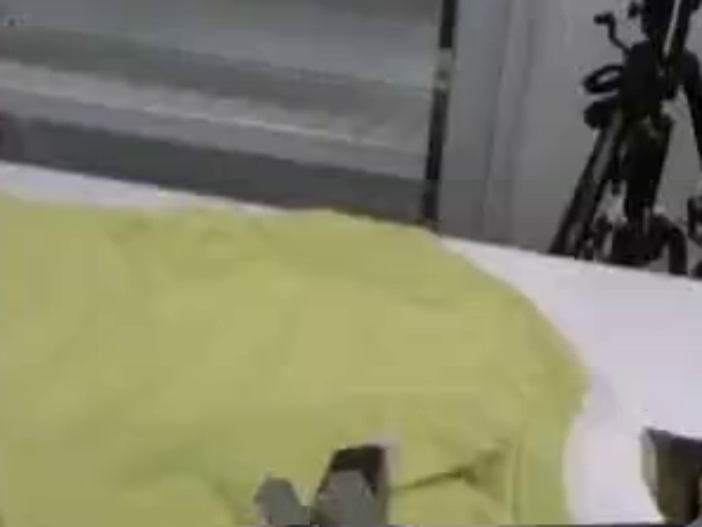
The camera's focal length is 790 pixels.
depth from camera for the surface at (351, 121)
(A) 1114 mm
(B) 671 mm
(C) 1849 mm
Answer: (A)
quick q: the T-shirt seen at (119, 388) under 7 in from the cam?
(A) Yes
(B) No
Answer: (B)
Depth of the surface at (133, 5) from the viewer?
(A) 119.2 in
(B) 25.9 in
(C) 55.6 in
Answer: (C)
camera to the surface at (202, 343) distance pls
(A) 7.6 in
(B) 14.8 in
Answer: (B)
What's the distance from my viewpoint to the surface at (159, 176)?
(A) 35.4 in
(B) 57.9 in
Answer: (B)
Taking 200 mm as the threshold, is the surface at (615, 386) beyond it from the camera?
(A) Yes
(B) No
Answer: (A)
